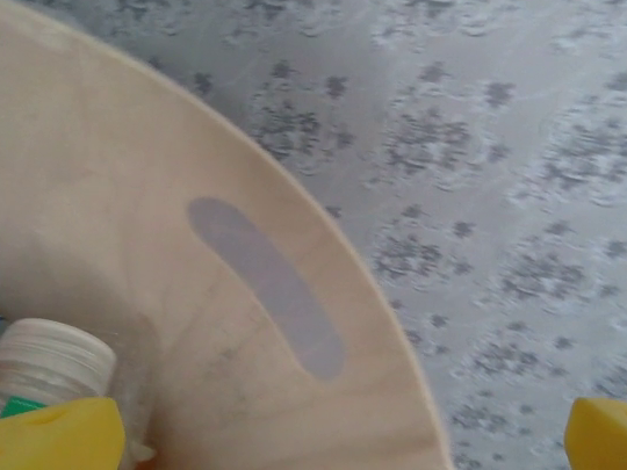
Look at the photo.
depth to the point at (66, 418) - 8 centimeters.
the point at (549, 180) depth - 24 centimeters.
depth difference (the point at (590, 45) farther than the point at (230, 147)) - 5 centimeters.
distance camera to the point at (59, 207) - 18 centimeters.
